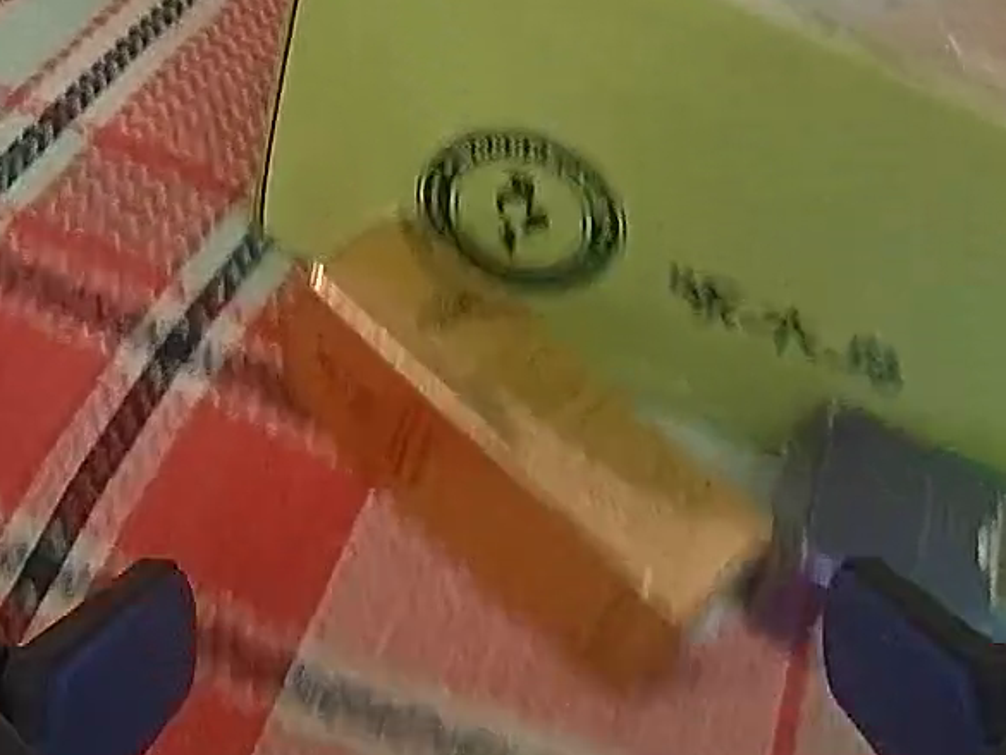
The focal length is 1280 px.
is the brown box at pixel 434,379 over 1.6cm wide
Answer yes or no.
yes
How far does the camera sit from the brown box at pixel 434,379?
19.3cm
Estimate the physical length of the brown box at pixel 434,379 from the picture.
8.0cm
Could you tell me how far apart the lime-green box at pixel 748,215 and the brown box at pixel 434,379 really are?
5.6cm
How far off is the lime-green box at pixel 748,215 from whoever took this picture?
20.2cm
